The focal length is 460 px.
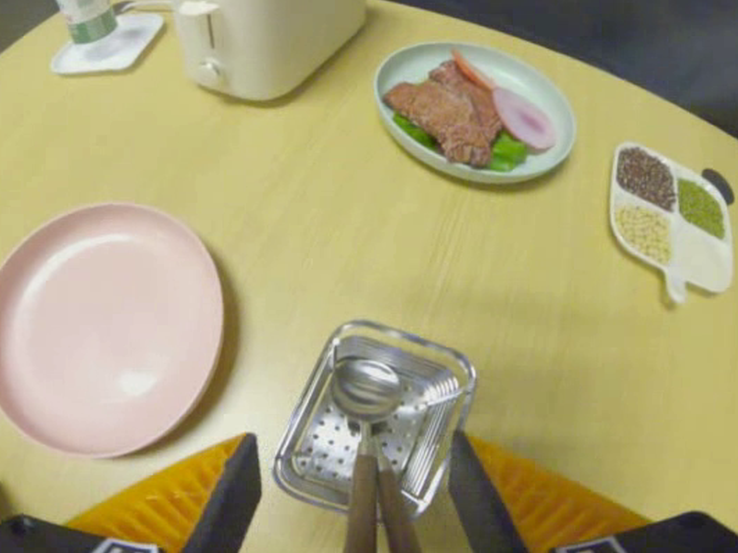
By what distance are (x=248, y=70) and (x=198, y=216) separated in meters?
0.157

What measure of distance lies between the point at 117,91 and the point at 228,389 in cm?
39.3

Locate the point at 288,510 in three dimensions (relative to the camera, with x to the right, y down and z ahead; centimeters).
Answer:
(-5.3, 17.7, 26.0)

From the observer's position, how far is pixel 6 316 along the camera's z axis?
0.911 feet

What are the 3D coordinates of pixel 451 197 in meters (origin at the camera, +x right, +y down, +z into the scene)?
(0.069, -0.075, 0.372)

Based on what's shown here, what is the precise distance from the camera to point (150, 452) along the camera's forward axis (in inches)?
10.59

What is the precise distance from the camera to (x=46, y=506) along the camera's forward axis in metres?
0.239

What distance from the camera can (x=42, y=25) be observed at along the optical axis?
0.487m

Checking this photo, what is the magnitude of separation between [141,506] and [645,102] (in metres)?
0.643

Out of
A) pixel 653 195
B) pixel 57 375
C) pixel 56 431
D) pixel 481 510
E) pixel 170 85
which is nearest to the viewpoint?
pixel 481 510

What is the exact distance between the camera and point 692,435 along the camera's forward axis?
288mm

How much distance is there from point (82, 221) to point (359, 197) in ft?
0.751

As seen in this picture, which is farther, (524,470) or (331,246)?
(331,246)

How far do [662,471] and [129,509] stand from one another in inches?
14.42

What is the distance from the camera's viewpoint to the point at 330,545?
250 mm

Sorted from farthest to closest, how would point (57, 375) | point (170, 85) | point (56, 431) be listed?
point (170, 85) → point (57, 375) → point (56, 431)

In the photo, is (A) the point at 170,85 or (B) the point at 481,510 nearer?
(B) the point at 481,510

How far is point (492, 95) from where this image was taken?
394mm

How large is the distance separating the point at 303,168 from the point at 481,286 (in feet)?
0.609

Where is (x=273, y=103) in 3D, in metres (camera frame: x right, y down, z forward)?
(-0.094, -0.193, 0.408)

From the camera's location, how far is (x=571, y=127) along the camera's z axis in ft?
1.259

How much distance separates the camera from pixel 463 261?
1.139 ft

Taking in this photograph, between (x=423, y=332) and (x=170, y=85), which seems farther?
(x=170, y=85)
